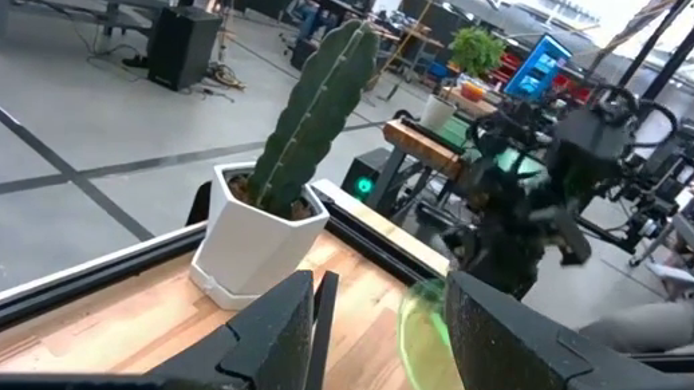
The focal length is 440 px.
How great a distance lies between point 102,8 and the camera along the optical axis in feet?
11.412

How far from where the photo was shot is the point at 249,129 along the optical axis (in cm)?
341.2

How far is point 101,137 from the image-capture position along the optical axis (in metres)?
2.408

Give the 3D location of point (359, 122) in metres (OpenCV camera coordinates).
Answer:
(0.135, -0.769, 4.704)

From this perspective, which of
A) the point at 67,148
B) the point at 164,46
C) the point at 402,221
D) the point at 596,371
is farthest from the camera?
the point at 164,46

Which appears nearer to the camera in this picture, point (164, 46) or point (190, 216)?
point (190, 216)

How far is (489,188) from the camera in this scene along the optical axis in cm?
44.6

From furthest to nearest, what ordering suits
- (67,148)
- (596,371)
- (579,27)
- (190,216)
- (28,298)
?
(579,27)
(67,148)
(190,216)
(28,298)
(596,371)

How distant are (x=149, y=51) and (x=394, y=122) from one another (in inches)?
94.45

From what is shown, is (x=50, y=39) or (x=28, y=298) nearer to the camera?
(x=28, y=298)

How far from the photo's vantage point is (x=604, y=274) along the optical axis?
3.614 metres

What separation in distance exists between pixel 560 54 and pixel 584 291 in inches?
66.25

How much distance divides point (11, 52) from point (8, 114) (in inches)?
35.35

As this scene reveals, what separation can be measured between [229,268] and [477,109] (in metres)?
1.752

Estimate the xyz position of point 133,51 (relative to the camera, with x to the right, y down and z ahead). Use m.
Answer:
(-1.744, -1.166, 3.572)

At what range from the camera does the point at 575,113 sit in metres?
0.437

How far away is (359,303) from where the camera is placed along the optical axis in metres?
0.639

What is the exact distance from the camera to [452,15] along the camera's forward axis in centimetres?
466.9

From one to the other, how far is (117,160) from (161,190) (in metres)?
0.318

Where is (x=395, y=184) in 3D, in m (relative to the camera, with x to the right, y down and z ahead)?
(0.229, -0.048, 2.053)

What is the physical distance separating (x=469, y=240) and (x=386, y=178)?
139.2 cm

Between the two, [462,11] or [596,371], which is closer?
[596,371]

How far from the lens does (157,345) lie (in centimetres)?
43.6
